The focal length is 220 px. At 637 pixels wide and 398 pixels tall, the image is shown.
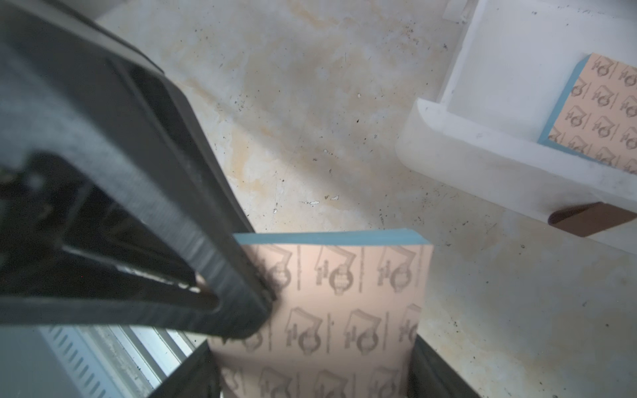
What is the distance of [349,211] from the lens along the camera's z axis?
22.2cm

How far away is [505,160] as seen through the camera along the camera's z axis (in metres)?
0.138

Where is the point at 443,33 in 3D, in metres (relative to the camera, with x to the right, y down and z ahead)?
(0.129, -0.163, 0.224)

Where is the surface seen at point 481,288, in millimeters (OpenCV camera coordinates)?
(147, 66, 196)

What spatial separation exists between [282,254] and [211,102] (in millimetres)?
254

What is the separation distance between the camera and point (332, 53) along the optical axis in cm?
24.2

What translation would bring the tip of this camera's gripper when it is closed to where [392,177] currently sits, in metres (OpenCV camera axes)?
(0.071, -0.078, 0.124)

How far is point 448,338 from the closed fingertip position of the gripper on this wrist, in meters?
0.163

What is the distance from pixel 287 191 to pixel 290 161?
0.031 metres

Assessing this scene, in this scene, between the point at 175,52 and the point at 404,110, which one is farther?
the point at 175,52

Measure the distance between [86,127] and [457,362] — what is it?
0.265m

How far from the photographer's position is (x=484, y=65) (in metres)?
0.213

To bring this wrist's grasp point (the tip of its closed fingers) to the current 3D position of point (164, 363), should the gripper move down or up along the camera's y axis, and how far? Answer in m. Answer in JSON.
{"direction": "down", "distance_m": 0.104}

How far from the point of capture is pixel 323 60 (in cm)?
24.3

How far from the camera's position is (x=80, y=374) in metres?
0.249

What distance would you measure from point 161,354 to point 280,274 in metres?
0.260

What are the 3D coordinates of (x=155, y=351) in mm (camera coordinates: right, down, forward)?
(-172, 146, 241)

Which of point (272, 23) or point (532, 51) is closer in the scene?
point (532, 51)

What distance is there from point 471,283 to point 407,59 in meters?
0.210

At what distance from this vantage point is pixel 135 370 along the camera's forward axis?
24.0cm

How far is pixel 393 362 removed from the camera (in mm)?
80

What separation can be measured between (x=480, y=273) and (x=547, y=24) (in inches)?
8.84

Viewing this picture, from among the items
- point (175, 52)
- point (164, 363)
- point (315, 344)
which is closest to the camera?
point (315, 344)

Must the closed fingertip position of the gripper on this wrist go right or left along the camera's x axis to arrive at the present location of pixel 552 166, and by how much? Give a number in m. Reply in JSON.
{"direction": "right", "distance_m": 0.135}

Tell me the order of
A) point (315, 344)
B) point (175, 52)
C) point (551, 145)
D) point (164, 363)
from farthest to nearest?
point (175, 52) > point (164, 363) > point (551, 145) > point (315, 344)

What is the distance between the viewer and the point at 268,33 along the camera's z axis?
0.258 meters

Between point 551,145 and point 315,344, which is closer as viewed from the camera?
point 315,344
